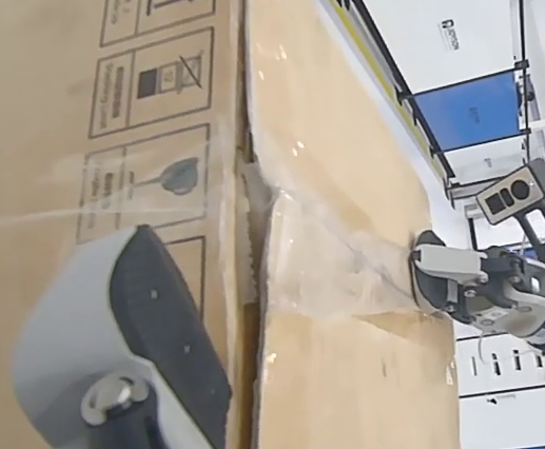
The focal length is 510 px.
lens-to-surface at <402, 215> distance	331 millimeters
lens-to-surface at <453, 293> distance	363 millimeters
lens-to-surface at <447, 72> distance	3687 millimeters
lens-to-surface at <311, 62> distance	222 millimeters
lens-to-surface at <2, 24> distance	230 millimeters
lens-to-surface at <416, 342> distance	308 millimeters
